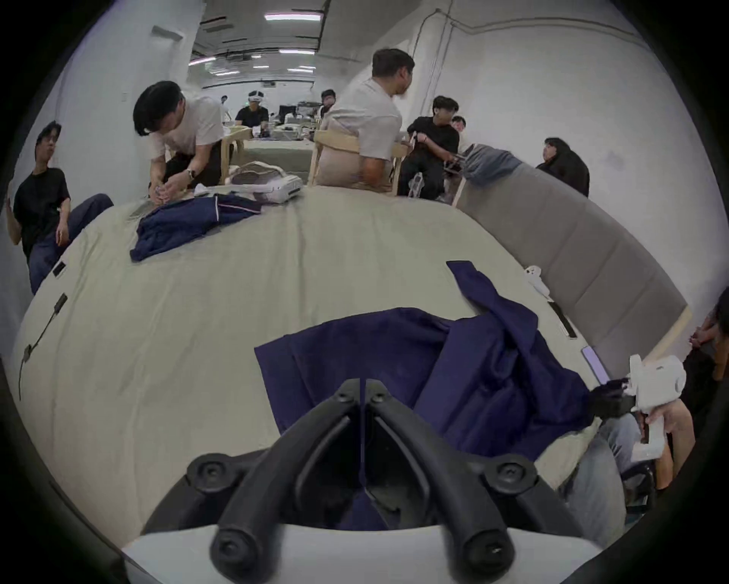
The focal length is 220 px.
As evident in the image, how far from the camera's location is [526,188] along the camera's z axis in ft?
2.08

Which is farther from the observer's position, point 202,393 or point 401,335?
point 401,335

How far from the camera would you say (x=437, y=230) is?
2.384 feet

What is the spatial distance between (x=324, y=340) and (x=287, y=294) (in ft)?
0.40

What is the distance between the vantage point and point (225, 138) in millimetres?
749

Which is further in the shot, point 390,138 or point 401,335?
point 390,138

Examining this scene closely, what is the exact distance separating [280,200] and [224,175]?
579 mm

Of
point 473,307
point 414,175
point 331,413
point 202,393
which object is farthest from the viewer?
point 414,175

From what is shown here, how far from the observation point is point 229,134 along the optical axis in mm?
795

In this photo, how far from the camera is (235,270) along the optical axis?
38.7cm

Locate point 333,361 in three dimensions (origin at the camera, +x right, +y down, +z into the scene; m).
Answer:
(-0.043, 0.094, 0.286)

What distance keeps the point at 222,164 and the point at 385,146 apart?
0.82 m

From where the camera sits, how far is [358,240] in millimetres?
557

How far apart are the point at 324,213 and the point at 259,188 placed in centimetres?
24.2

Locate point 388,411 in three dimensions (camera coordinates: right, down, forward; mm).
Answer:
(10, 49, 80)

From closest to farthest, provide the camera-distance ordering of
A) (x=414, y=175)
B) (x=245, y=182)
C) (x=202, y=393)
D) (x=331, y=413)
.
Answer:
(x=331, y=413) → (x=202, y=393) → (x=245, y=182) → (x=414, y=175)

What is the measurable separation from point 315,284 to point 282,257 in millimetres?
110

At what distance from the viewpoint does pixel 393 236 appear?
617mm

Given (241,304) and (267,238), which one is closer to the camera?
(241,304)

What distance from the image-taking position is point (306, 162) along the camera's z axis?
1.59 m

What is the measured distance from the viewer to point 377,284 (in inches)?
17.32

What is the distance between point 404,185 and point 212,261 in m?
2.00

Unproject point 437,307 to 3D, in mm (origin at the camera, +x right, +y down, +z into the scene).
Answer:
(150, 29, 428)
